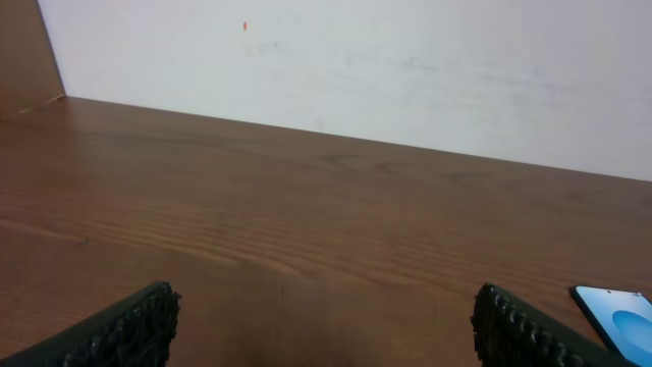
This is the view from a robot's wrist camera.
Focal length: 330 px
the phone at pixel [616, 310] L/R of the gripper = right
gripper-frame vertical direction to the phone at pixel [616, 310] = down
